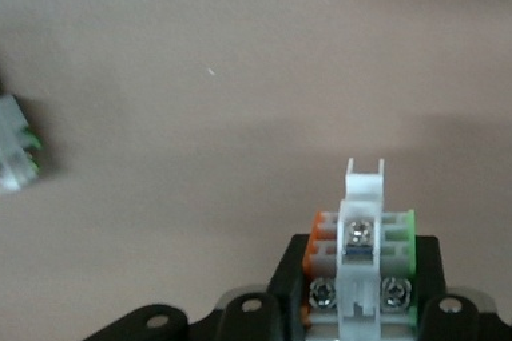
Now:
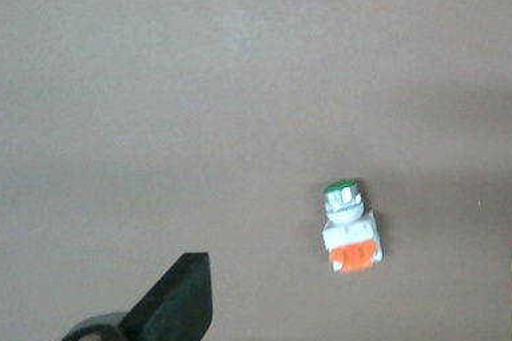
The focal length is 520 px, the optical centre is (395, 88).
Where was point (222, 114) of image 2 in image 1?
out of view
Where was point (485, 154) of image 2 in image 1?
out of view
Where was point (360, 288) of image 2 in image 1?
[27, 230]
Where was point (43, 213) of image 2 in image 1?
out of view
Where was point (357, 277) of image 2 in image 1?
[18, 213]
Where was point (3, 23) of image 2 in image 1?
out of view
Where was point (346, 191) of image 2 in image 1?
out of view
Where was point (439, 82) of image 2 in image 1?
out of view
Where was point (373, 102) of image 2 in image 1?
out of view
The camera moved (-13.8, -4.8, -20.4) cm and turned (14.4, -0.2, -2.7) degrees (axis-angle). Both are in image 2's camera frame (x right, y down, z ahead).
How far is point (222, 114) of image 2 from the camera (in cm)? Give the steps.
Match in image 1: out of view, so can't triangulate
Depth ≈ 40.4 cm
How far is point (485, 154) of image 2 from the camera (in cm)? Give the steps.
Match in image 1: out of view, so can't triangulate
Depth ≈ 40.3 cm
